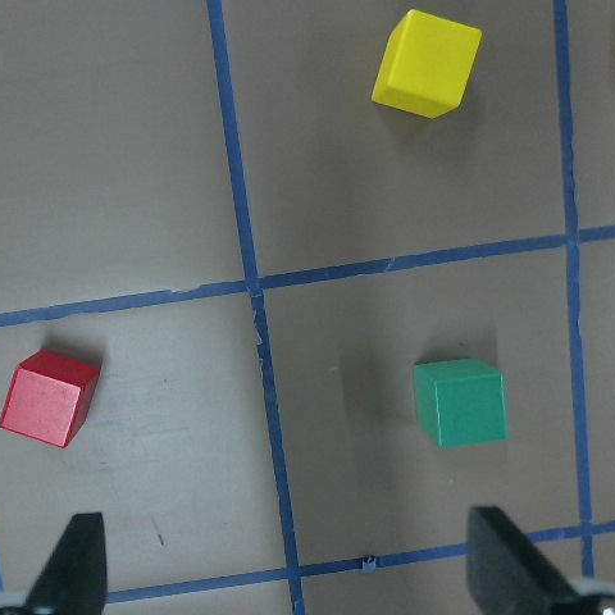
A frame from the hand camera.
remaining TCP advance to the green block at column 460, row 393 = 25 cm
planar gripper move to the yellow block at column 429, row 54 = right by 11 cm, up by 19 cm
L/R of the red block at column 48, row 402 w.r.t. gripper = left
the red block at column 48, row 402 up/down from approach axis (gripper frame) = down by 4 cm
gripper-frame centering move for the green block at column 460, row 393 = right by 14 cm, down by 3 cm
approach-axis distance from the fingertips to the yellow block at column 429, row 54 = 24 cm
